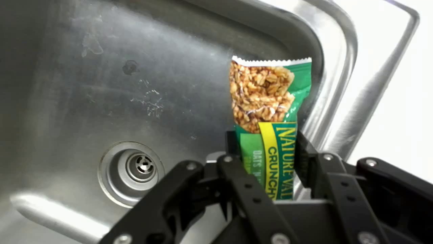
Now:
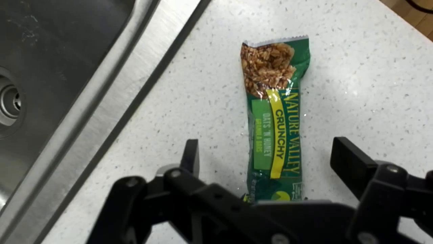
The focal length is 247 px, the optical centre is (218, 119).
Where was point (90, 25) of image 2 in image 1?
[211, 84]
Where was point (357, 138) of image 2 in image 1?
out of view
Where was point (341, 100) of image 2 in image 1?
out of view
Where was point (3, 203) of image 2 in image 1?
out of view
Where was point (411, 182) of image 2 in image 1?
on the gripper
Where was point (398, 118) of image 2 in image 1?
out of view
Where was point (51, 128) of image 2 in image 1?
hidden
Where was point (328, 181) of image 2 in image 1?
out of view
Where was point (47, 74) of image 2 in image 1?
[178, 138]
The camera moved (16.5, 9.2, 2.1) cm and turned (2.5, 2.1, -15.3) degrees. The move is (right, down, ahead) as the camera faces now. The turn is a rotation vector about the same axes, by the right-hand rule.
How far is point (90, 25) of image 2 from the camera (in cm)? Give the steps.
Match in image 1: (211, 84)
Lens distortion: small
Corrected for the turn = (211, 84) rotated by (-2.5, -2.1, 15.3) degrees = (210, 93)
Disparity in x = 210 − 90 = 120 px
Pixels from centre = 210 − 218 = -8 px
Depth = (focal length × move right − pixels from centre × move ahead) / disparity = (247 × 16.5 − (-8) × 2.1) / 120 = (4075.5 − (-16.8)) / 120 = 4092.3 / 120 = 34.1 cm
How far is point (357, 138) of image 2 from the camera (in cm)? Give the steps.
Match in image 1: out of view, so can't triangulate
Estimated depth ≈ 19.7 cm
